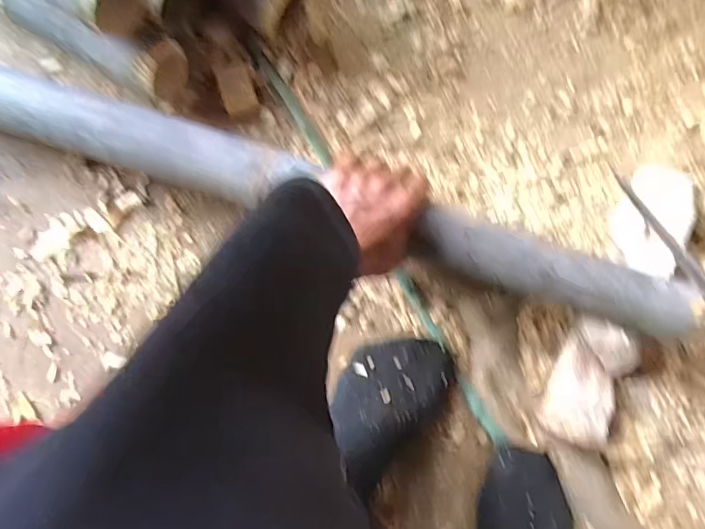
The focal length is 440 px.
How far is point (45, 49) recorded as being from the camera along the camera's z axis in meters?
0.515

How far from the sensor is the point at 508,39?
0.514 metres

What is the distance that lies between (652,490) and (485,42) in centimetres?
54.7

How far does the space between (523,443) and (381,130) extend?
0.387m

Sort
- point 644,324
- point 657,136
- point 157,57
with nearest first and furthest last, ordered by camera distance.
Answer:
point 644,324 → point 157,57 → point 657,136

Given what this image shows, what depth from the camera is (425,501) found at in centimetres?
50.0

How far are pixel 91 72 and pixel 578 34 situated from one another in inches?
22.48

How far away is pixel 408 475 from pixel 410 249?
0.876ft

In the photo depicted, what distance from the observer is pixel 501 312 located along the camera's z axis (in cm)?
50.3

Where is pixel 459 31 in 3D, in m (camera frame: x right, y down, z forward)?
(0.125, -0.273, 0.513)

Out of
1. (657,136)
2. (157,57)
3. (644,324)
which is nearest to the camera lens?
(644,324)

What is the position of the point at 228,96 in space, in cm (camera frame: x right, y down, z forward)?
(-14.4, -19.6, 51.6)

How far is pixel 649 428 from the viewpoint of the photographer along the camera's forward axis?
0.489 meters

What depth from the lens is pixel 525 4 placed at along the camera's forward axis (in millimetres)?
514

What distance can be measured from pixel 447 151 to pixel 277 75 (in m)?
0.216

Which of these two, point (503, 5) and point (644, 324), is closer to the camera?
point (644, 324)

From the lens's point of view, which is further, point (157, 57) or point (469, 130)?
point (469, 130)

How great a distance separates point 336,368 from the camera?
1.660 feet

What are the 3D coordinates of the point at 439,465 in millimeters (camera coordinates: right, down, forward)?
(100, 231, 503)

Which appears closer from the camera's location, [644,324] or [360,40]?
[644,324]

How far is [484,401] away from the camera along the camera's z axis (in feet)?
1.617

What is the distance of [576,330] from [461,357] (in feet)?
0.415

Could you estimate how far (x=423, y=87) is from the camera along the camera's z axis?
0.511 m
